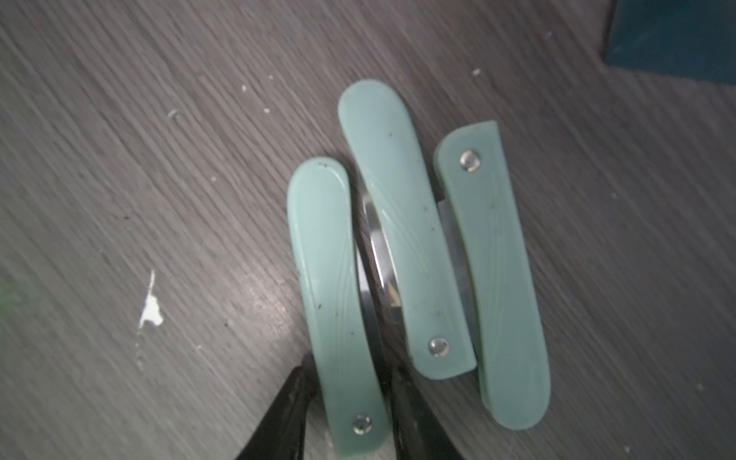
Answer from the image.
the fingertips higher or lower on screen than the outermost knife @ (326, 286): Lower
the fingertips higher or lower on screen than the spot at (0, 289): Lower
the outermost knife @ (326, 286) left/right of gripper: Left
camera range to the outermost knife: 8.2 cm
